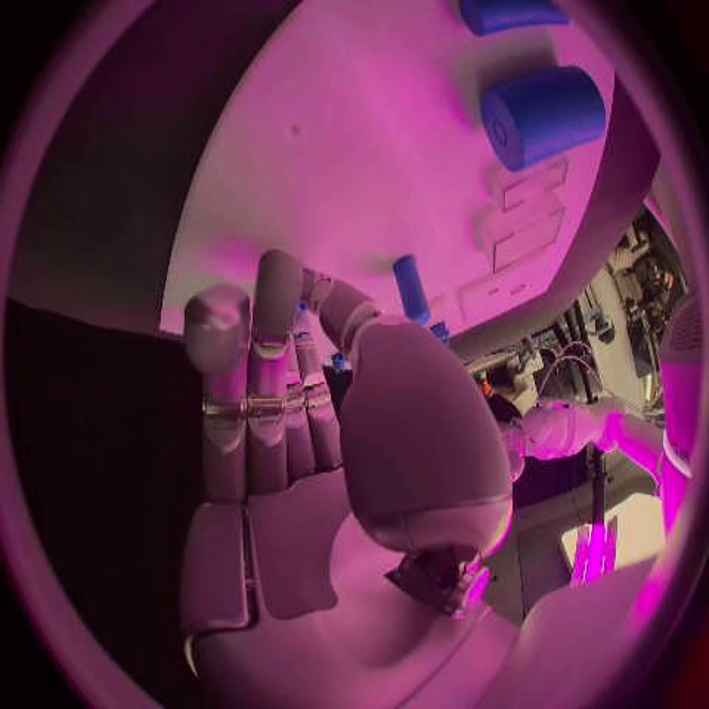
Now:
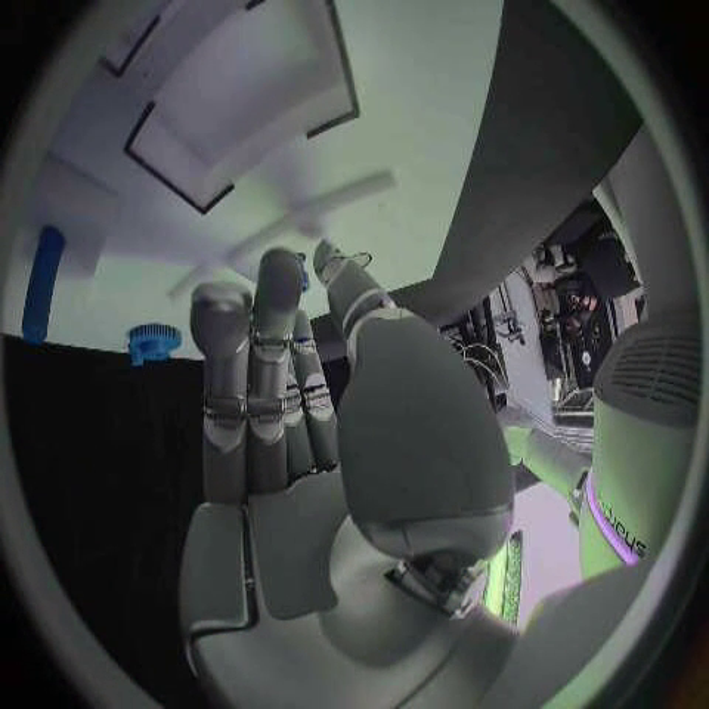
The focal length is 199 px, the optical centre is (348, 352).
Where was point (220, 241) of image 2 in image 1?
[465, 281]
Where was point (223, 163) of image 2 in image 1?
[511, 255]
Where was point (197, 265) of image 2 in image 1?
[443, 294]
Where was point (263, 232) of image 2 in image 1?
[485, 277]
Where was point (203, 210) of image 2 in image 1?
[493, 271]
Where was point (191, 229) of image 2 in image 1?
[459, 274]
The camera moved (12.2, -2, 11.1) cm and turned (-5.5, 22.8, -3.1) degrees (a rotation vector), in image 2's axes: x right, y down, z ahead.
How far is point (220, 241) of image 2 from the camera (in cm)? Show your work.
Same point in image 1: (465, 281)
Lens distortion: too large to triangulate
Depth ≈ 9.7 cm
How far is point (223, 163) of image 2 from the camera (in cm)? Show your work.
Same point in image 1: (511, 255)
Lens distortion: too large to triangulate
Depth ≈ 4.8 cm
